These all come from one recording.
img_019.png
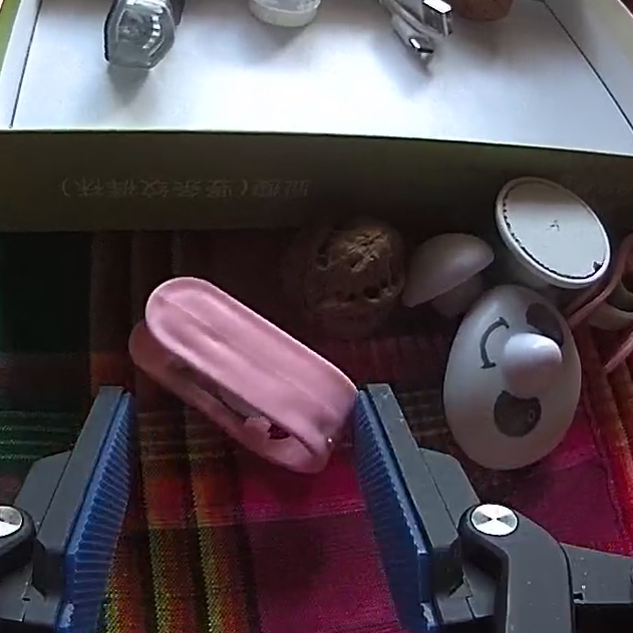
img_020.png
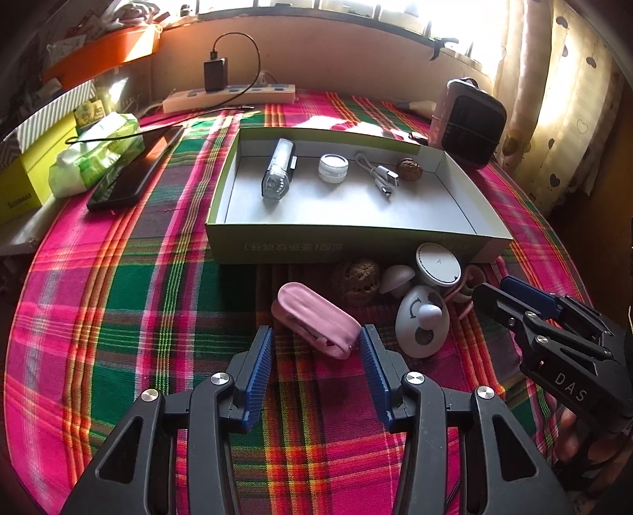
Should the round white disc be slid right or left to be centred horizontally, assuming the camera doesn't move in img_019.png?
left

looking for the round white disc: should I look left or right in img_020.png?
right

